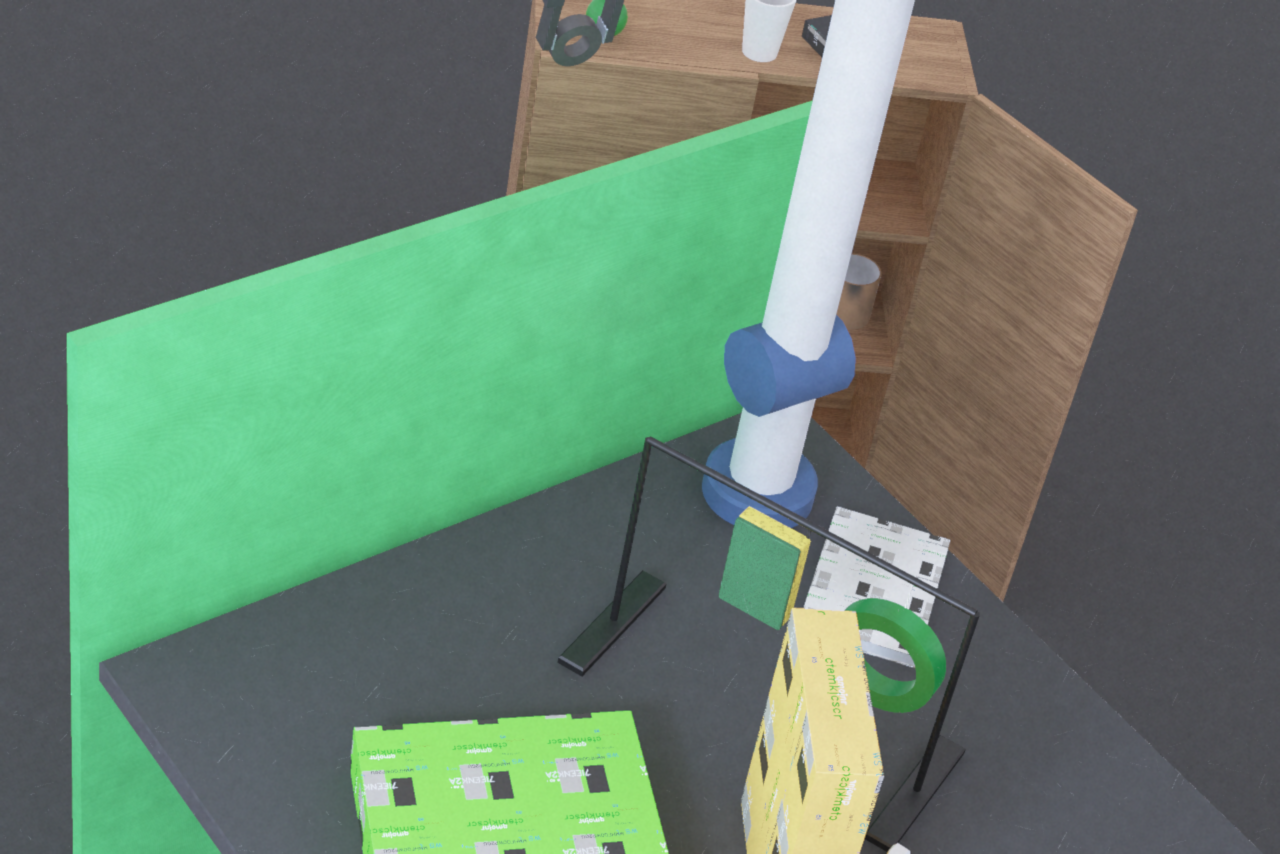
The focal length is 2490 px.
What is the depth value of the point at column 1257, row 649? Measure in meters. 3.75 m
the box seen at column 814, row 744 vs the book seen at column 868, row 580, which is further away The book
How far back from the lens is the point at column 518, row 701? Measure in meters. 2.46 m
